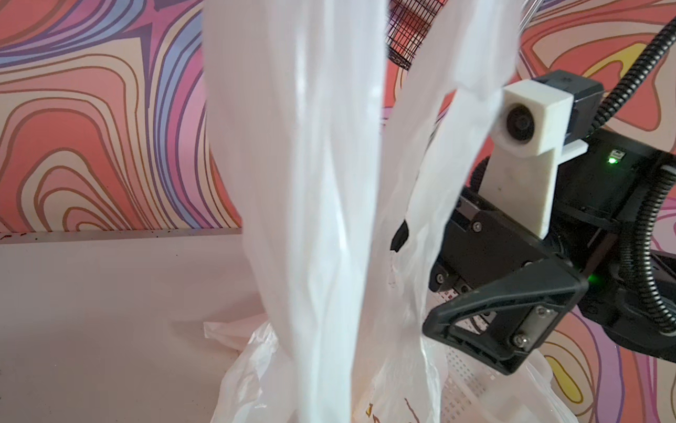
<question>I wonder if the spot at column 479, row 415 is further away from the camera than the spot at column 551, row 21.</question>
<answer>no</answer>
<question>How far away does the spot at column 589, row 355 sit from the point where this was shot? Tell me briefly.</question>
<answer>27.4 inches.</answer>
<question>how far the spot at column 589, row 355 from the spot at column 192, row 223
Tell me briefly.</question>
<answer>Close to 31.0 inches.</answer>
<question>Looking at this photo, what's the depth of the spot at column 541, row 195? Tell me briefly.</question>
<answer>Around 8.2 inches.</answer>
